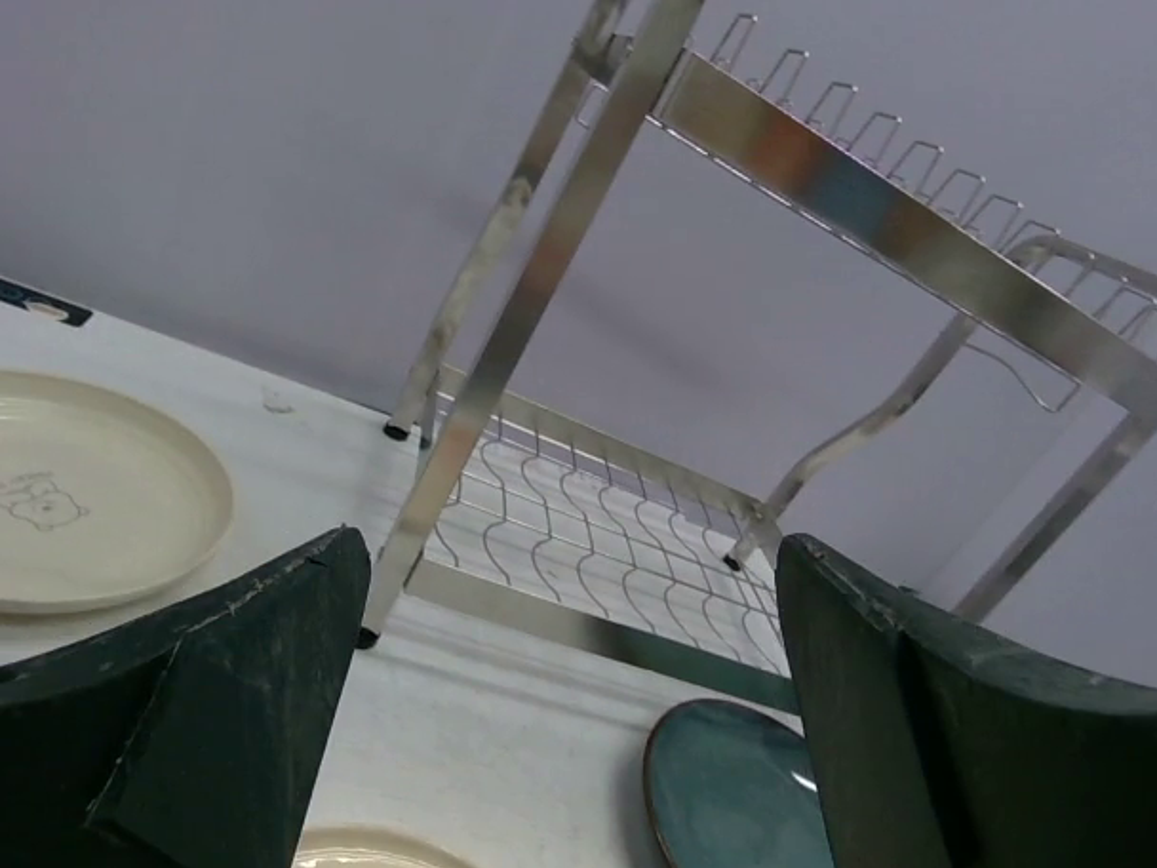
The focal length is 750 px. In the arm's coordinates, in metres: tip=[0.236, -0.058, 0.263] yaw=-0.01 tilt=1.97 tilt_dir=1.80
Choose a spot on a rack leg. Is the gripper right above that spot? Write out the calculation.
Rack leg: pixel (661, 37)
Where the gripper would land: below the picture
Offset right in the picture ≈ -0.028 m
Offset up in the picture ≈ 0.234 m
Picture right, in the arm's axes = (cos(yaw), sin(yaw)) = (cos(-0.01), sin(-0.01)) = (1.000, -0.010)
Picture up, in the arm's axes = (-sin(yaw), cos(yaw)) = (0.010, 1.000)
Move = offset right × picture right + offset up × picture up = -0.028 × (1.000, -0.010) + 0.234 × (0.010, 1.000) = (-0.026, 0.234) m
Goal = tip + move = (0.236, -0.058) + (-0.026, 0.234) = (0.210, 0.176) m
Length of the move = √((-0.026)² + 0.234²) = 0.235 m
Lined up (within 0.02 m)? 0.235 ≥ 0.02, so no
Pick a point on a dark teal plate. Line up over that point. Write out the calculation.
Dark teal plate: pixel (733, 808)
Where the gripper would land: below the picture
Offset right in the picture ≈ 0.241 m
Offset up in the picture ≈ 0.223 m
Picture right, in the arm's axes = (cos(yaw), sin(yaw)) = (cos(-0.01), sin(-0.01)) = (1.000, -0.010)
Picture up, in the arm's axes = (-sin(yaw), cos(yaw)) = (0.010, 1.000)
Move = offset right × picture right + offset up × picture up = 0.241 × (1.000, -0.010) + 0.223 × (0.010, 1.000) = (0.243, 0.221) m
Goal = tip + move = (0.236, -0.058) + (0.243, 0.221) = (0.479, 0.163) m
Length of the move = √(0.243² + 0.221²) = 0.328 m
Lined up before the move (within 0.02 m)? 0.328 ≥ 0.02, so no
